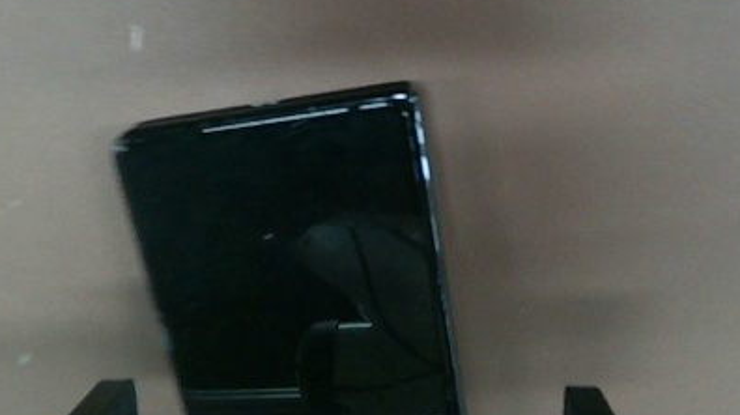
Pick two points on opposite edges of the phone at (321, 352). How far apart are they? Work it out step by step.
Actual size ≈ 7.1 cm
Edges: (176, 375), (451, 332)
Size in pixels = √((451 - 176)² + (375 - 332)²) = 278 px
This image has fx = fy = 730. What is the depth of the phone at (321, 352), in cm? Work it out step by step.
Depth = focal length × actual size / size in pixels = 730 × 7.1 / 278 = 18.6 cm
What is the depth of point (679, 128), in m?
0.176
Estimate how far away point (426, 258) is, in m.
0.175
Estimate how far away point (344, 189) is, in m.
0.170
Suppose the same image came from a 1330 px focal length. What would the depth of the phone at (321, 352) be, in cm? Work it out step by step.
Depth = focal length × actual size / size in pixels = 1330 × 7.1 / 278 = 34.0 cm
